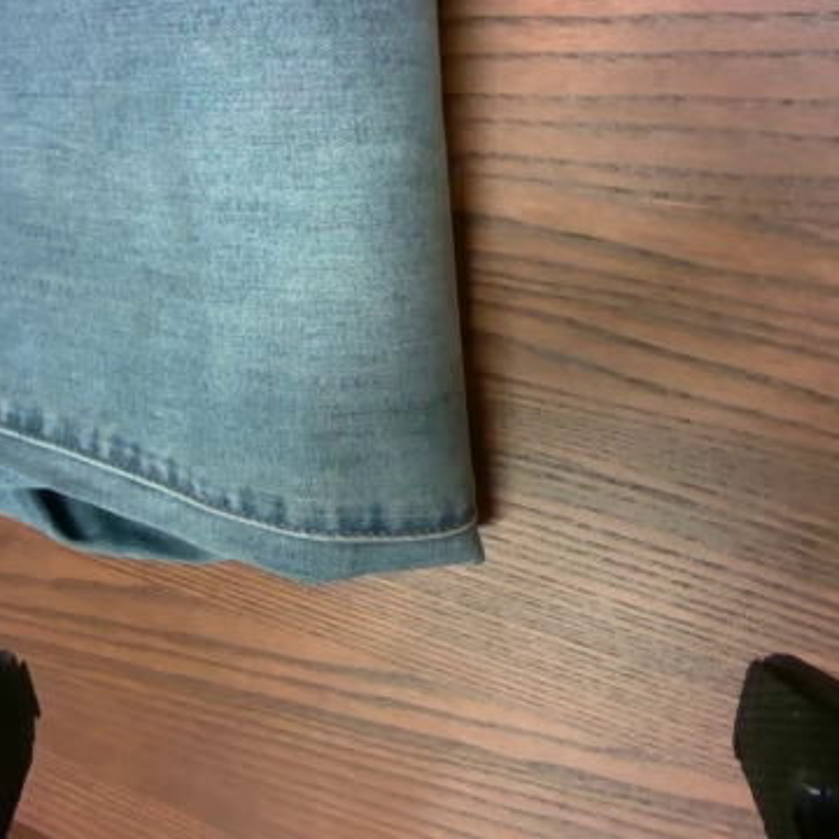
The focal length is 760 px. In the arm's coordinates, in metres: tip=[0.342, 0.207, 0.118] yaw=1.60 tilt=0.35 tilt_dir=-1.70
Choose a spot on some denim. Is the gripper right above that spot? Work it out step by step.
Denim: pixel (52, 252)
Spot straight below the gripper: (545, 384)
Offset right in the image: about -0.153 m
Offset up in the image: about 0.029 m
Image right, in the arm's axes = (cos(yaw), sin(yaw)) = (cos(1.60), sin(1.60)) = (-0.029, 1.000)
Image up, in the arm's axes = (-sin(yaw), cos(yaw)) = (-1.000, -0.029)
Move = offset right * image right + offset up * image up = -0.153 * (-0.029, 1.000) + 0.029 * (-1.000, -0.029) = (-0.025, -0.154) m
Goal = tip + move = (0.342, 0.207) + (-0.025, -0.154) = (0.317, 0.053) m
Length of the move = sqrt((-0.025)^2 + (-0.154)^2) = 0.156 m
Lined up (within 0.02 m)? 0.156 >= 0.02, so no
